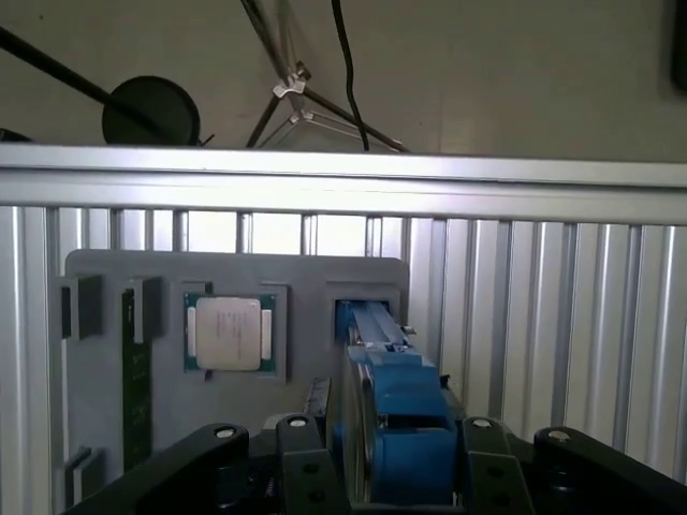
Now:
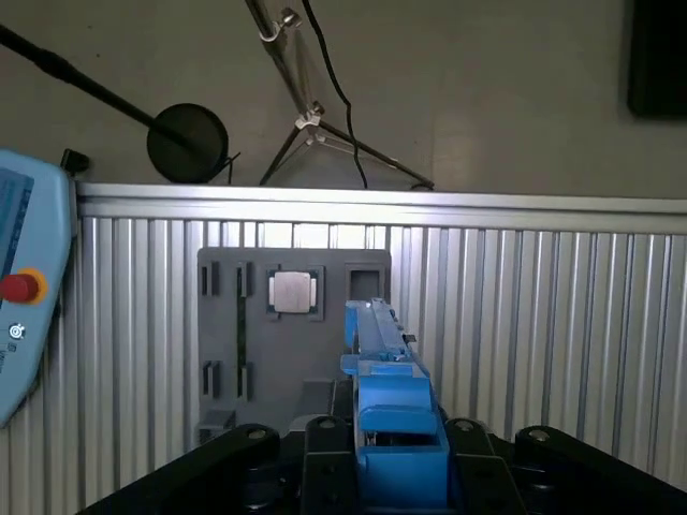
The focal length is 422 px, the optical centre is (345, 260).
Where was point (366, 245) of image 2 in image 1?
[367, 250]
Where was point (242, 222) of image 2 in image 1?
[149, 210]
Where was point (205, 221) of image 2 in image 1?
[84, 208]
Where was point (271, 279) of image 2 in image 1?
[190, 310]
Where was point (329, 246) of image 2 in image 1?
[302, 251]
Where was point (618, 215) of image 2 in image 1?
out of view
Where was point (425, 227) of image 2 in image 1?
[466, 220]
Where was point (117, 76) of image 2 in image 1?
[66, 43]
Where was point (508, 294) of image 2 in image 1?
[606, 335]
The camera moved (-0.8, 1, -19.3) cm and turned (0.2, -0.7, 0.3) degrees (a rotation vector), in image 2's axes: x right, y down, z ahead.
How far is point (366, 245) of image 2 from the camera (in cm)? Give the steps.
In image 1: (367, 250)
Lens distortion: small
With the camera's turn undone = (367, 250) rotated by (-0.2, 0.7, -0.3) degrees = (372, 251)
Shift in x = 372 - 366 = 6 px, too small to triangulate
Estimated depth ≈ 45.3 cm
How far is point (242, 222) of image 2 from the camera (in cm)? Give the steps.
In image 1: (149, 210)
Lens distortion: small
With the camera's turn undone = (149, 210) rotated by (-0.2, 0.7, -0.3) degrees = (155, 213)
Shift in x = 155 - 242 = -87 px
Pixels from centre = 155 - 345 = -190 px
Depth = (focal length · move right - pixels from centre · move ahead) / shift = (422 · (-0.8) - (-190) · (-19.3)) / (-87) = (-337.6 - 3667) / (-87) = -4004.6 / (-87) = 46.0 cm
